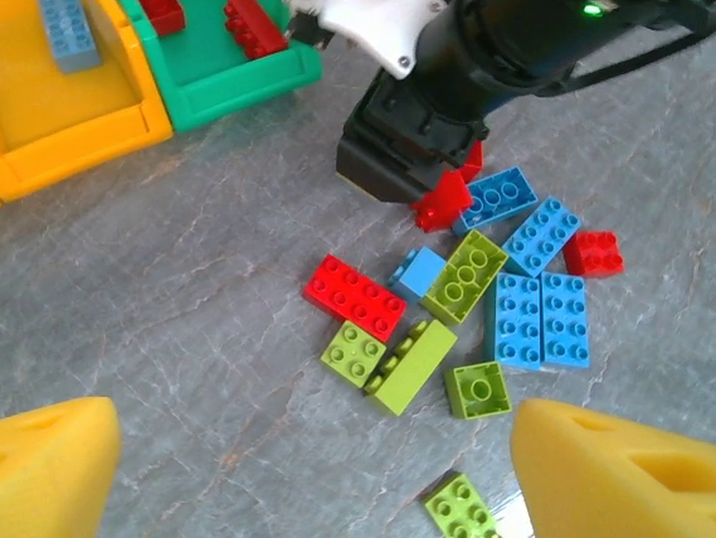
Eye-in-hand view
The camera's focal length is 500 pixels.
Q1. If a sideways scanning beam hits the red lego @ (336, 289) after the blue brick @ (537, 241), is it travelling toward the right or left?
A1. Left

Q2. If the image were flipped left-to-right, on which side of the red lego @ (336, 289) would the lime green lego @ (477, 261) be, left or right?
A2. Left

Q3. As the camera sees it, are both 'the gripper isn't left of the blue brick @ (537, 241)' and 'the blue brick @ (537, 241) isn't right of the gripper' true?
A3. No

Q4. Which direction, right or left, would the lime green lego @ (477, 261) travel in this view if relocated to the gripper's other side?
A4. Left

